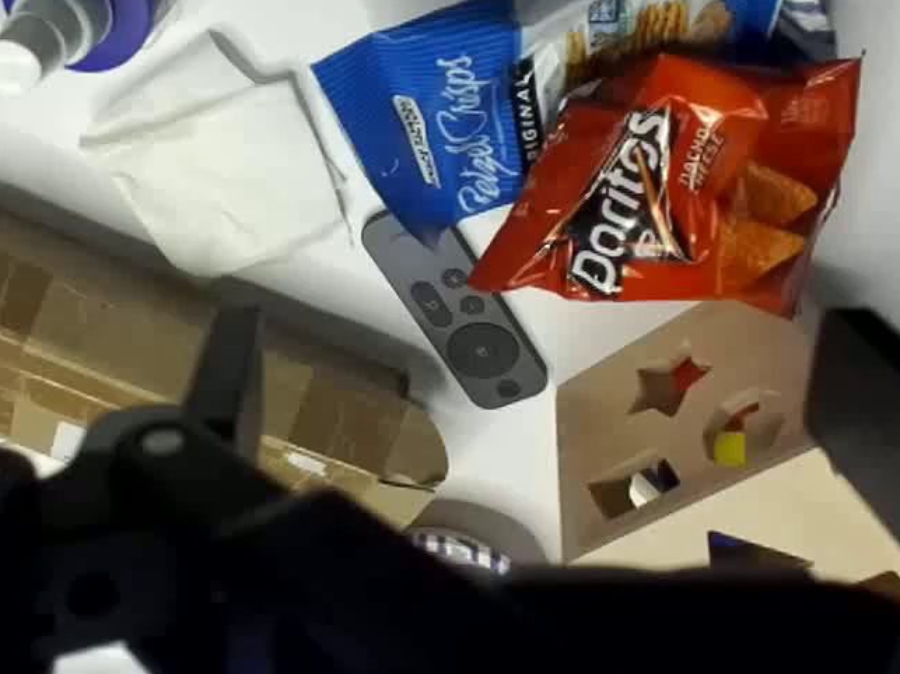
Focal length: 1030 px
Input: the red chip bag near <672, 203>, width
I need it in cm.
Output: Probably around 12.0 cm.
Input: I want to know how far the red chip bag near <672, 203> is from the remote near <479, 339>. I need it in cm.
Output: Looks like 16.9 cm.
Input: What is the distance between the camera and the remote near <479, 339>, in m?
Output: I'd say 0.552 m.
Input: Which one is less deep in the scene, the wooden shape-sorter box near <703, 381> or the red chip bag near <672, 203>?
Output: It's the red chip bag.
